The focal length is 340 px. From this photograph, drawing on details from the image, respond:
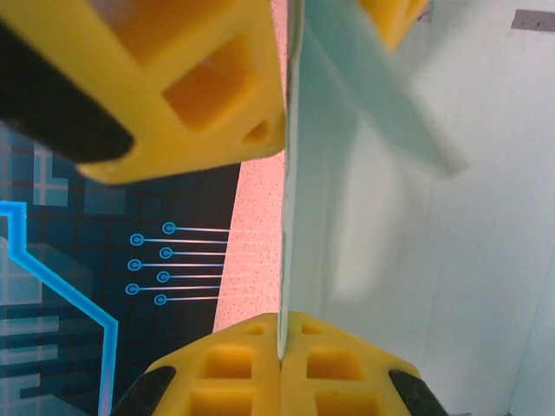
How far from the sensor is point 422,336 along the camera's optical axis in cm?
18.5

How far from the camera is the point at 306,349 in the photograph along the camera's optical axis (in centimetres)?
7.0

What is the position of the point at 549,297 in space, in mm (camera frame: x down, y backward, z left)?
(37, -136, -111)

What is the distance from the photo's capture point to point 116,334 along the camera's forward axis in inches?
18.68

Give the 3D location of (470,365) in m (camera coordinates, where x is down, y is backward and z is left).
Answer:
(0.077, -0.163, -0.094)

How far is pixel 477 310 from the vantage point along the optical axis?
0.531 ft

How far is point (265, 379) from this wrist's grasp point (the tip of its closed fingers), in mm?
33

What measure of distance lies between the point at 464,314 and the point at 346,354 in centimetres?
12.8

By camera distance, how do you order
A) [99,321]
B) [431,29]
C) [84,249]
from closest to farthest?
[431,29] → [84,249] → [99,321]

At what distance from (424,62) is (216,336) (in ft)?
0.630

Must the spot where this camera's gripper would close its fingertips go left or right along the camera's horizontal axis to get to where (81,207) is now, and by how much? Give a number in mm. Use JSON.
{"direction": "left", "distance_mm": 239}

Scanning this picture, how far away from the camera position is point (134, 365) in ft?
1.645

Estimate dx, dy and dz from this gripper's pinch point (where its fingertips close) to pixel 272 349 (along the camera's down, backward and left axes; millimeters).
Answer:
(-4, 23, 2)

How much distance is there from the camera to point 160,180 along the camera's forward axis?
0.434 m

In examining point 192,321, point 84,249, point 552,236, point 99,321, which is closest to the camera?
point 552,236

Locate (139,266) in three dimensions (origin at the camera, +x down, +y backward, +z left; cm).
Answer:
(8.0, -45.6, 18.8)

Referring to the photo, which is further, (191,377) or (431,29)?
(431,29)

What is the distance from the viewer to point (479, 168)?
165 mm

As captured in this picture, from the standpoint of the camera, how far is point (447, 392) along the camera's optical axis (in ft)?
0.560

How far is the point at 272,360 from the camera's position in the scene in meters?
0.066

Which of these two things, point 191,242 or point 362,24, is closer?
point 362,24

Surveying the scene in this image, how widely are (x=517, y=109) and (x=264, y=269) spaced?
0.932ft

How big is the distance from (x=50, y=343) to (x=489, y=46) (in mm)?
555

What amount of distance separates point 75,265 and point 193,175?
187 millimetres

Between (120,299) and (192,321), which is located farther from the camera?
(192,321)

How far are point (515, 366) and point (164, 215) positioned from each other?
1.307ft

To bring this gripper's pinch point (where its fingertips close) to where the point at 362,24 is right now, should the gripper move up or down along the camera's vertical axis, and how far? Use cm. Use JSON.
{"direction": "up", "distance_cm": 7.1}
